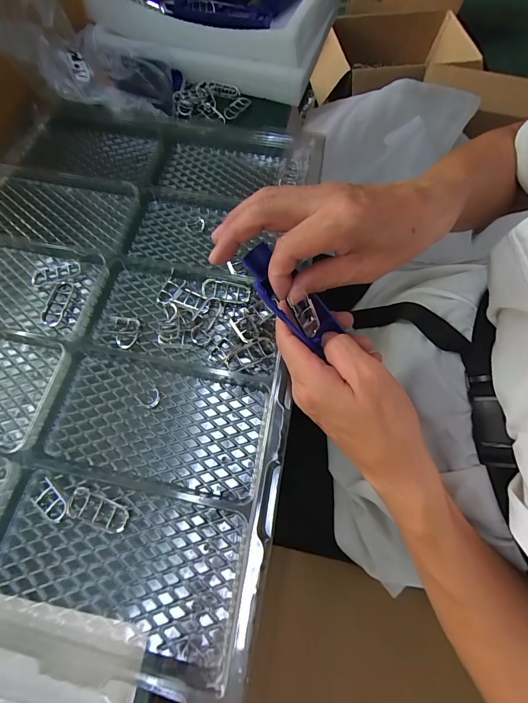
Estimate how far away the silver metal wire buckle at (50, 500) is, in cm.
29.2
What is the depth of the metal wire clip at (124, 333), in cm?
36.1
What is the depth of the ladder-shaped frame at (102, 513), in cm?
28.8
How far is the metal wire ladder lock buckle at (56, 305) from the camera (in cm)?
37.1
